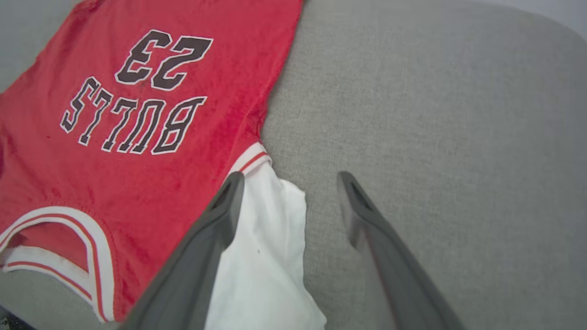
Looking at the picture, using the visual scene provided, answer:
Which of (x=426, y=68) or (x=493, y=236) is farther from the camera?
(x=426, y=68)

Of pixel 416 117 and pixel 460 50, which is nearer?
pixel 416 117

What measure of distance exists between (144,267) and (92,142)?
0.449 ft

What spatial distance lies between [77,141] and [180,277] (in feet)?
0.820

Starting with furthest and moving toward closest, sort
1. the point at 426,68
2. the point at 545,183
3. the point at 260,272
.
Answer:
the point at 426,68, the point at 545,183, the point at 260,272

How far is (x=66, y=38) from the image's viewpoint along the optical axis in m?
0.280

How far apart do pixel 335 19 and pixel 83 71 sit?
0.302 m

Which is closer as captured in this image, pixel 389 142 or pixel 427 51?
pixel 389 142

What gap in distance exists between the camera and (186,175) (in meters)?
0.203

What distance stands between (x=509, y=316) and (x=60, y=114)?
0.445 meters

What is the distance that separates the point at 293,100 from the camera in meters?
0.229

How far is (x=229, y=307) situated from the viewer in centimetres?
16.8

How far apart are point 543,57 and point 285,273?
379 millimetres

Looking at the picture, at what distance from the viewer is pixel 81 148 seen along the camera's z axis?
0.218m

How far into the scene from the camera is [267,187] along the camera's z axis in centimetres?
18.2

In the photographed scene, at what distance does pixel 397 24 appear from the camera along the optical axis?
277mm

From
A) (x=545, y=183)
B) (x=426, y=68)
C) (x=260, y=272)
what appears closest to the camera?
(x=260, y=272)

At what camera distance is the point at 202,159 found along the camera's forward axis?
0.679 ft

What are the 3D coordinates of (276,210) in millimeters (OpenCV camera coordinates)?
(-13, 35, 179)

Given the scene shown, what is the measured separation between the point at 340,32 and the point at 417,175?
0.184m

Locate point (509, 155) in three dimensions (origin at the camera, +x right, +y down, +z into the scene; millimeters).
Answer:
(195, -8, 208)

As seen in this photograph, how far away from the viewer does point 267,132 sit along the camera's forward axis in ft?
0.711

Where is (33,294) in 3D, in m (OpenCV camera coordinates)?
(-0.228, 0.114, 0.183)
